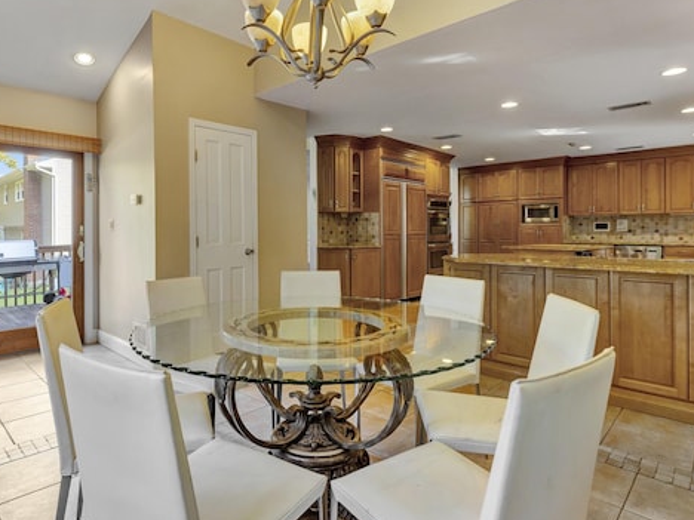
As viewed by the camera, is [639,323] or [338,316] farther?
[639,323]

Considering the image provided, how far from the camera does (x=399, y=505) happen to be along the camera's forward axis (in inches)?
45.6

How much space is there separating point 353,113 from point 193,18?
6.07 ft

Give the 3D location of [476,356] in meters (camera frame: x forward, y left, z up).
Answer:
(1.62, -0.45, -0.34)

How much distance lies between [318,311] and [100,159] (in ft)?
10.3

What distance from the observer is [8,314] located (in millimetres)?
3805

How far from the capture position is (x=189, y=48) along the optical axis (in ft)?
10.5

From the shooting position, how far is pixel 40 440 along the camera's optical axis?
2.30 metres

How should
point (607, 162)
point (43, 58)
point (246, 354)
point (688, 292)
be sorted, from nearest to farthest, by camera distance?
point (246, 354), point (688, 292), point (43, 58), point (607, 162)

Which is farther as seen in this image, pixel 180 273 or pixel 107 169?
pixel 107 169

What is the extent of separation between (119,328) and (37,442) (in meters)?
1.58

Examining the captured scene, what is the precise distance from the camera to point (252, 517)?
1.08 meters

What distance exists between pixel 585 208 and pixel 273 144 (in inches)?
229

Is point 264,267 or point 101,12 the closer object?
point 101,12

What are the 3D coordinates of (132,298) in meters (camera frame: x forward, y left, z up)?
(3.49, 1.78, -0.32)

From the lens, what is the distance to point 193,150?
3.26 metres

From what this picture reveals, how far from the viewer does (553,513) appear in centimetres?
97

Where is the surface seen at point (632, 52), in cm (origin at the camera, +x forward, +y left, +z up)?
(304, -190, 140)

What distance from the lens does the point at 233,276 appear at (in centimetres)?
360

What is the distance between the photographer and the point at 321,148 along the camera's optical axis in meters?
5.79

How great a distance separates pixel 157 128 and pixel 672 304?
355 cm

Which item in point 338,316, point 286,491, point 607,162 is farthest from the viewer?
point 607,162

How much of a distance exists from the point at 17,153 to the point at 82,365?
3945mm
